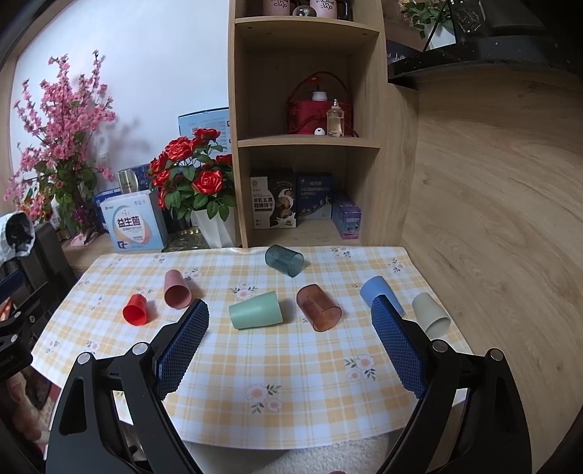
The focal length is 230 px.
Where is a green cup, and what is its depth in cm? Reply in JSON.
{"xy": [259, 311], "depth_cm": 45.0}
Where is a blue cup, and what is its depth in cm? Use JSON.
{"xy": [375, 287], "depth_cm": 49.1}
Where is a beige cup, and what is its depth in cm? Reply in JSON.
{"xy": [432, 316], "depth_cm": 39.2}
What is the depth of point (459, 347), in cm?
36.7
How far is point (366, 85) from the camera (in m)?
0.589
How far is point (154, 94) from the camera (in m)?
0.747
